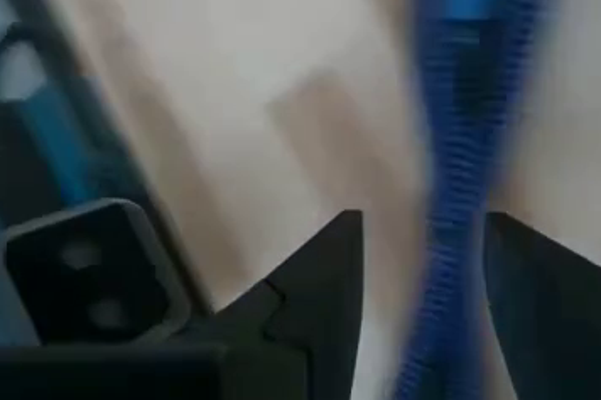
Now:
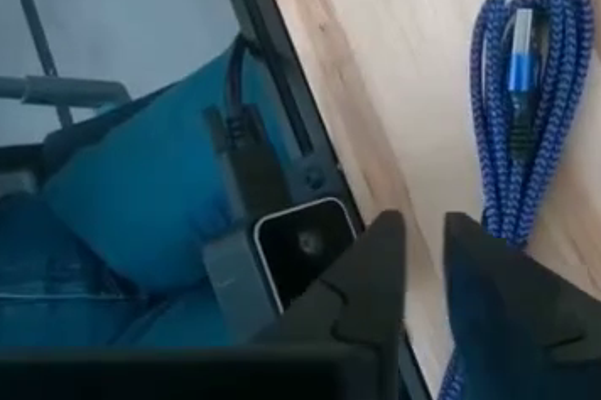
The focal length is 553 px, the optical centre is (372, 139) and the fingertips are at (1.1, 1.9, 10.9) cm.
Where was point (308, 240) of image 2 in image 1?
[78, 251]
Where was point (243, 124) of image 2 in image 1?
out of view
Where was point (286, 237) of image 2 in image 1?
[50, 249]
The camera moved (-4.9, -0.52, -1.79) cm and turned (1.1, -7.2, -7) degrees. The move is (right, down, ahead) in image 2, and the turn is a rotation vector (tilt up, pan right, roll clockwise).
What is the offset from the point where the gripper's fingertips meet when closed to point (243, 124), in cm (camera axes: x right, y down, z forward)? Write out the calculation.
In image 1: out of view, so can't triangulate
Depth ≈ 18.9 cm
Right of the camera = (x − centre x) × depth / focal length = (243 − 372) × 18.9 / 553 = -4.4 cm
Down from the camera = (y − centre y) × depth / focal length = (124 − 139) × 18.9 / 553 = -0.5 cm
From the fingertips = (right, down, depth) − fingertips = (-4.4, -0.5, 18.9) − (1.1, 1.9, 10.9) = (-5.5, -2.4, 8.0) cm
Between the fingers? no
